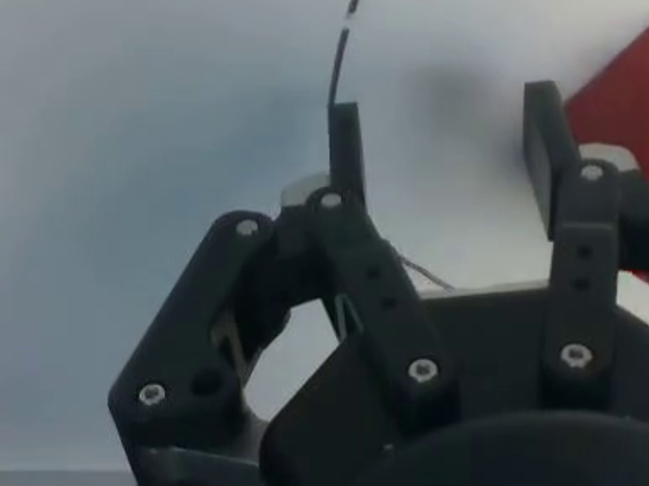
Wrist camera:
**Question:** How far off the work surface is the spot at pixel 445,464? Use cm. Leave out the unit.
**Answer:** 17.6

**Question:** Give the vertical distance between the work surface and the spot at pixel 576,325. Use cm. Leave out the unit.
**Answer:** 14.6

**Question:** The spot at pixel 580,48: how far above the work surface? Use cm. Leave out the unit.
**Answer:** 0.0

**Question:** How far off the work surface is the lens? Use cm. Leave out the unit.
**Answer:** 24.3

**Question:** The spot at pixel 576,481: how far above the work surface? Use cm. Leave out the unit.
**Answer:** 18.0

